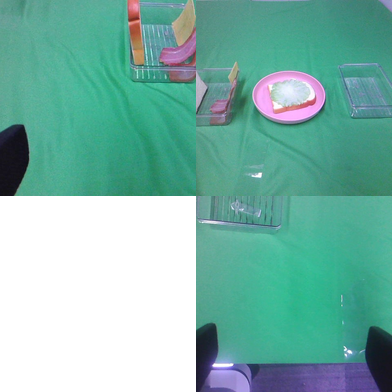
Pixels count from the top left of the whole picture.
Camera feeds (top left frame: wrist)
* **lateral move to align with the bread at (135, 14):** 2 centimetres right
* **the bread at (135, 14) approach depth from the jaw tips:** 32 centimetres
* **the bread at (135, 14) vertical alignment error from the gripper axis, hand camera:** 2 centimetres up
